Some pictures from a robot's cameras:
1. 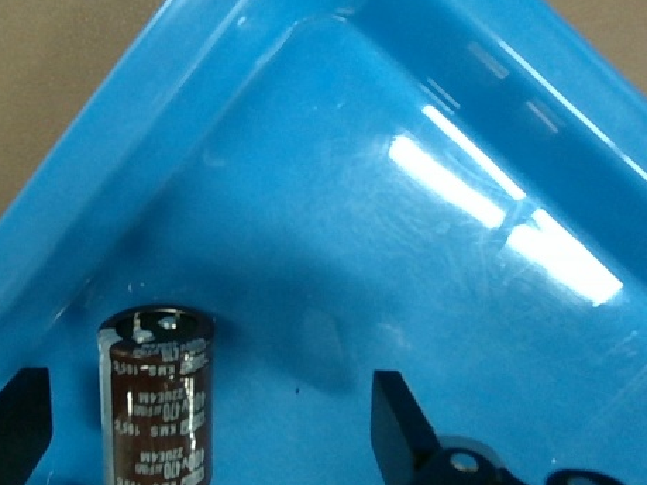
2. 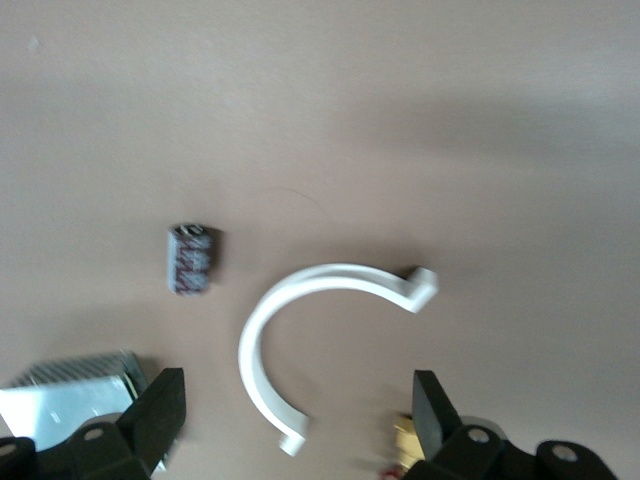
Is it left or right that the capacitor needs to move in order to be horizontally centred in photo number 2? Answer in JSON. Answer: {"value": "right"}
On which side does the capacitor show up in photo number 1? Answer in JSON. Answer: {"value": "left"}
